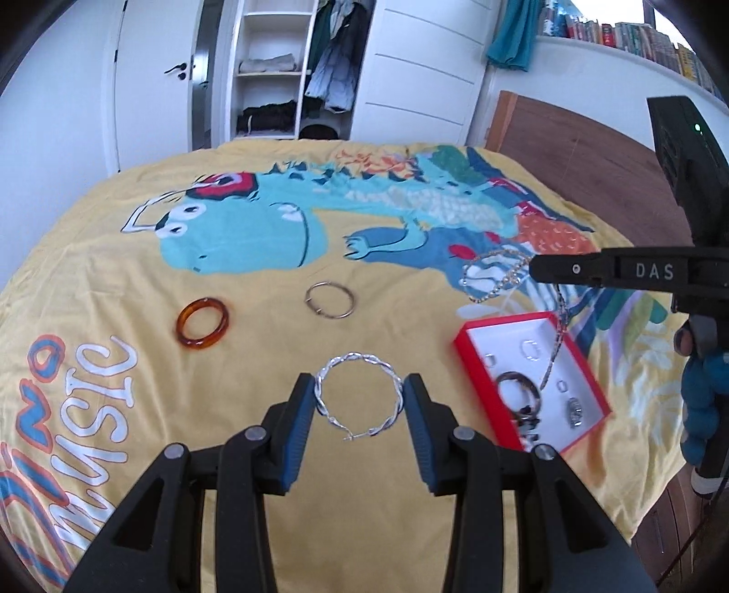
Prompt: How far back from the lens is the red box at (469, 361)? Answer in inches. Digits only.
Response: 12.9

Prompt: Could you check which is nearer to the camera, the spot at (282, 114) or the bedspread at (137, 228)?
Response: bedspread at (137, 228)

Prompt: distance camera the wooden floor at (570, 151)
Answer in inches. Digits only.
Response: 31.5

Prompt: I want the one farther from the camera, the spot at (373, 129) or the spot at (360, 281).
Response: spot at (373, 129)

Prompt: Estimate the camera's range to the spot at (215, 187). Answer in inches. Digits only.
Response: 23.6

